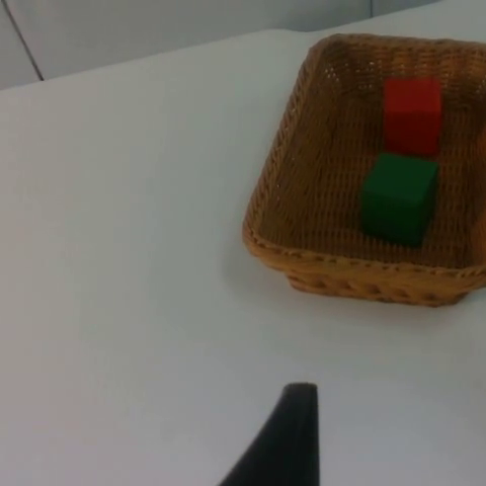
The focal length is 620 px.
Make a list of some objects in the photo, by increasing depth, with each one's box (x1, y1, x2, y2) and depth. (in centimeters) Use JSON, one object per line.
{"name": "green cube", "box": [360, 153, 438, 246], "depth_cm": 46.3}
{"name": "red cube", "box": [383, 77, 441, 156], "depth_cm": 53.5}

